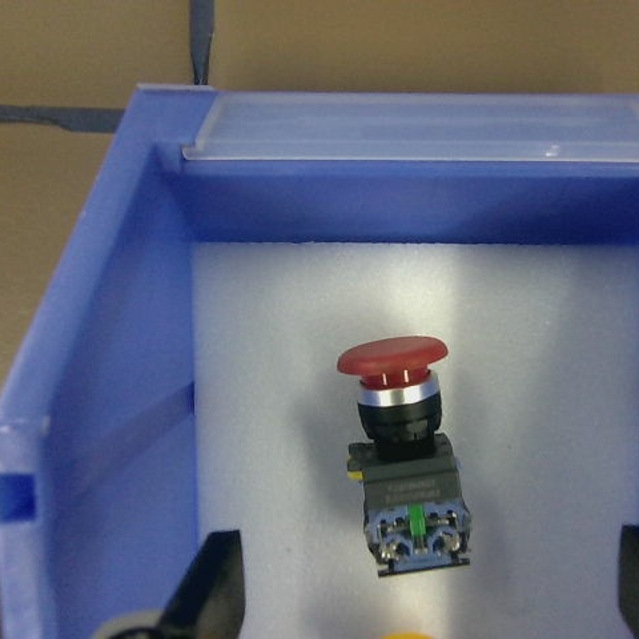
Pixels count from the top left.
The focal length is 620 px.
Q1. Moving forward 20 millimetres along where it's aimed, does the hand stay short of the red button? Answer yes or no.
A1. Yes

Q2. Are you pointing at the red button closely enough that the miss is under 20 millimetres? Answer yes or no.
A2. No

